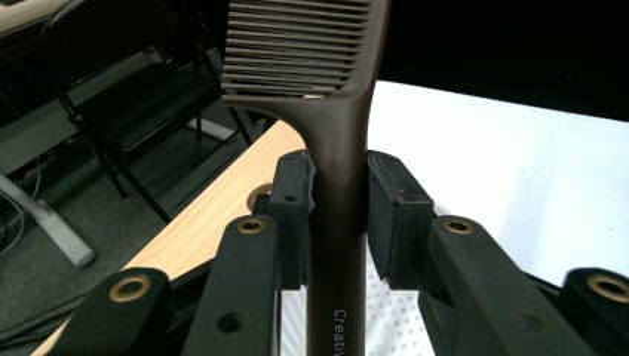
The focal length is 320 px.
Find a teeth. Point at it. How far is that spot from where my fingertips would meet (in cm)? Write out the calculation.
Where the fingertips would meet: at (343, 183), depth ≈ 11.2 cm
Teeth: at (294, 37), depth ≈ 9.9 cm
Ahead = object depth - fingertip depth = 9.9 - 11.2 = -1.3 cm
Right of the fingertips ≈ -1.6 cm
Down from the fingertips ≈ -4.5 cm
Total distance = √(ahead² + right² + down²) = √((-1.3)² + (-1.6)² + (-4.5)²) = 4.9 cm
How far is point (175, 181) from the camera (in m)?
1.330
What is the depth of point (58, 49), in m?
0.721
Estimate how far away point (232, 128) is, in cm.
154.8
